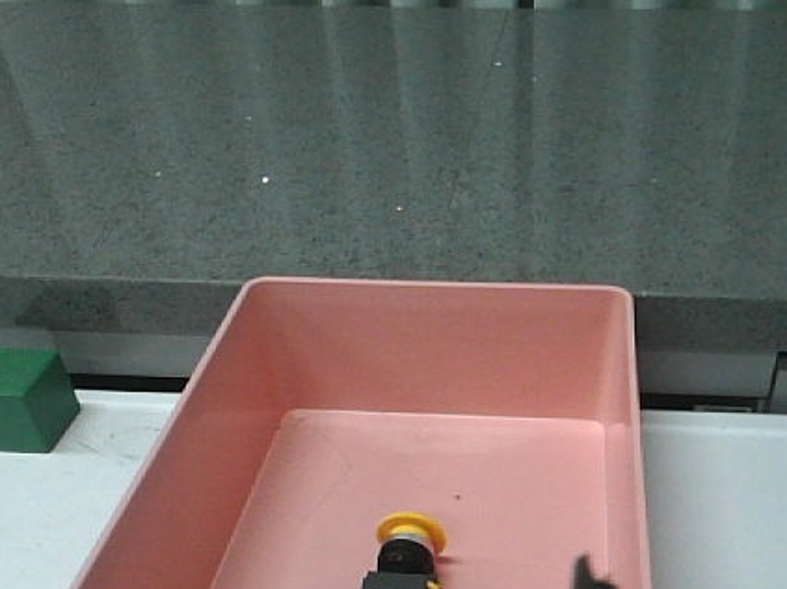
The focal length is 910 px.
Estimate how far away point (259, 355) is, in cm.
57.7
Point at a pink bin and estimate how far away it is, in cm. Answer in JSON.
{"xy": [475, 404], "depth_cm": 61.1}
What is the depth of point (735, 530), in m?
0.536
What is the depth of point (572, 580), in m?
0.501
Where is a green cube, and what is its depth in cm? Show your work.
Pixel: (15, 398)
Opposite edges: (16, 350), (16, 450)
Size in pixels = 450 − 350 = 100 px
True size ≈ 6.6 cm
Distance from the camera = focal length × true size ÷ size in pixels = 910 × 6.6 ÷ 100 = 60.1 cm
